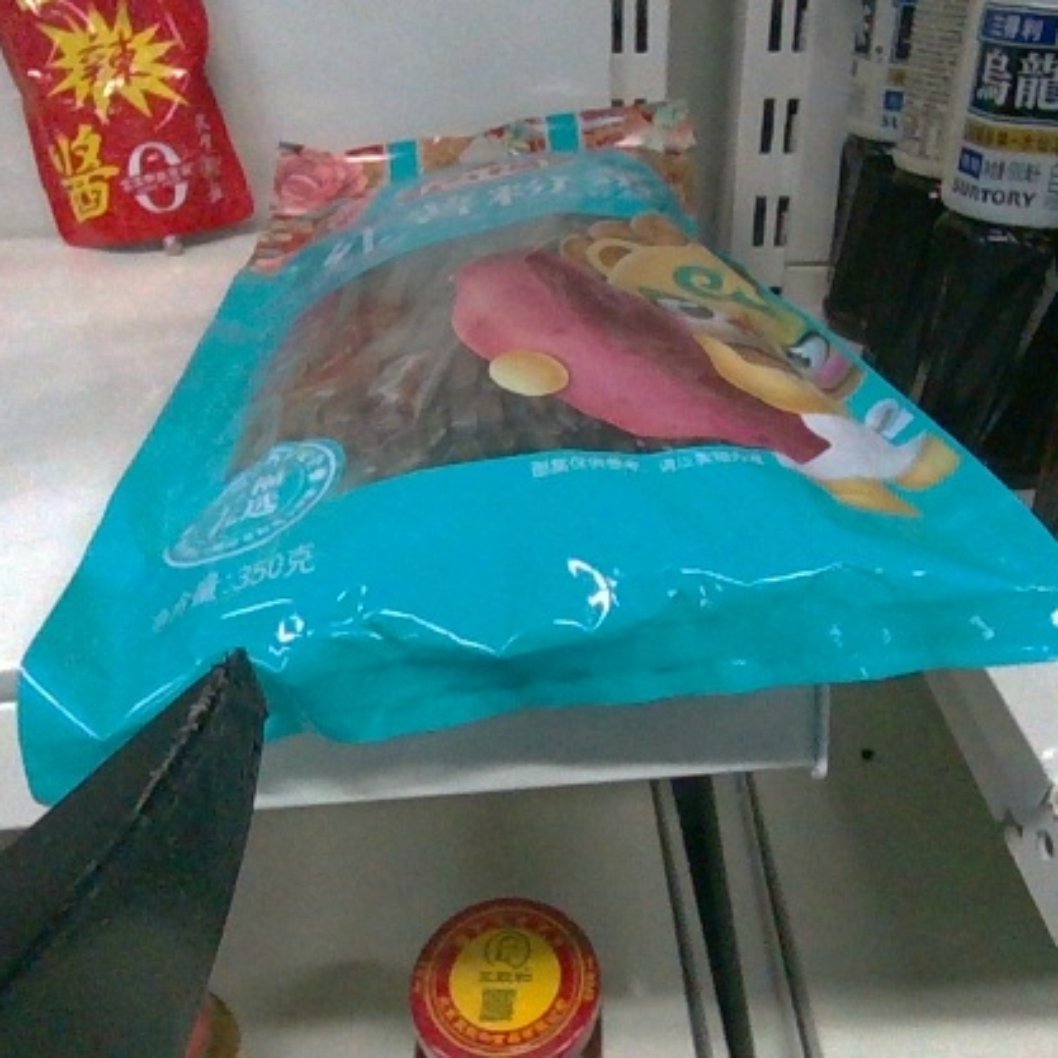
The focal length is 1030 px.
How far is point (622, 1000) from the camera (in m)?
0.477
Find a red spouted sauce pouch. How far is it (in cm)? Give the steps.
Pixel: (92, 54)
Edges: (14, 75), (205, 7)
Size in pixels = sqrt((205 - 14)**2 + (75 - 7)**2) = 203 px
Physical size ~ 9.1 cm
Depth = focal length * physical size / size in pixels = 1030 * 9.1 / 203 = 46.2 cm
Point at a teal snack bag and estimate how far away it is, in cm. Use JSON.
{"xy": [513, 529], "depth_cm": 20.2}
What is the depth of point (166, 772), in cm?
8.0
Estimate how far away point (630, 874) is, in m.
0.539
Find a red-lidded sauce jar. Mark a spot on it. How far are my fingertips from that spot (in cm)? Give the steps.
Where the fingertips would meet: at (670, 703), depth ~ 10.0 cm
Red-lidded sauce jar: at (506, 985), depth ~ 37.9 cm
Forward = object depth - fingertip depth = 37.9 - 10.0 = 27.9 cm
Right of the fingertips ~ -3.7 cm
Down from the fingertips ~ 16.9 cm
Straight-line distance = sqrt(forward**2 + right**2 + down**2) = sqrt(27.9**2 + (-3.7)**2 + 16.9**2) = 32.8 cm
